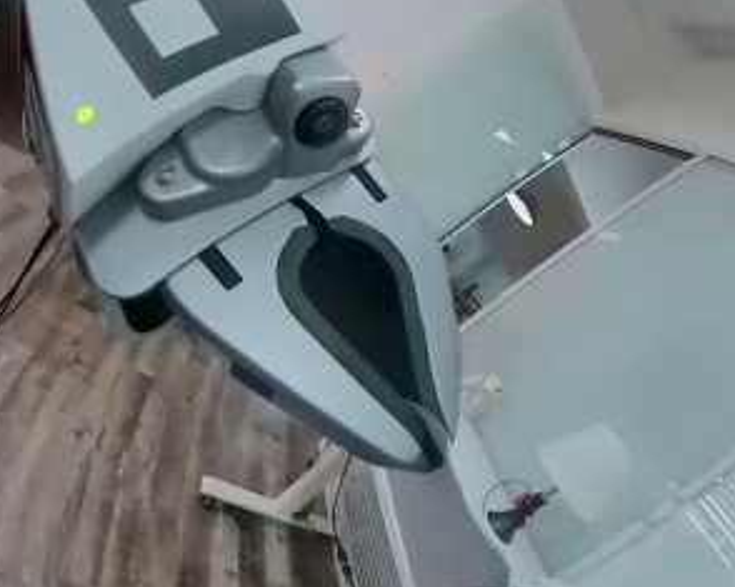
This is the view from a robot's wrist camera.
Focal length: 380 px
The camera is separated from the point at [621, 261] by 1.077m.
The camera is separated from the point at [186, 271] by 0.108m.
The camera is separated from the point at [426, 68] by 1.707m.
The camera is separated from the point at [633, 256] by 1.053m.
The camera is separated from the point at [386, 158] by 1.870m.
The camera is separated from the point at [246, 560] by 0.884m.
